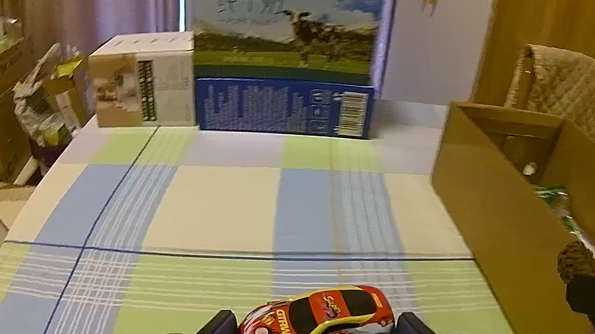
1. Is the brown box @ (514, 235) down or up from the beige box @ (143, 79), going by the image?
down
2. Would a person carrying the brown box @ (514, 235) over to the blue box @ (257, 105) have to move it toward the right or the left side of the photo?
left
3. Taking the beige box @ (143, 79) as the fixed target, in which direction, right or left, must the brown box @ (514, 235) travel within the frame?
left
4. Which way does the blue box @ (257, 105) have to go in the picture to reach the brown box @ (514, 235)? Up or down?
down
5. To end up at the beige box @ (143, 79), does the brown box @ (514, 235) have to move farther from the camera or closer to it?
farther
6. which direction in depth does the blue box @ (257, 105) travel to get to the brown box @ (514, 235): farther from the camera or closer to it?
closer
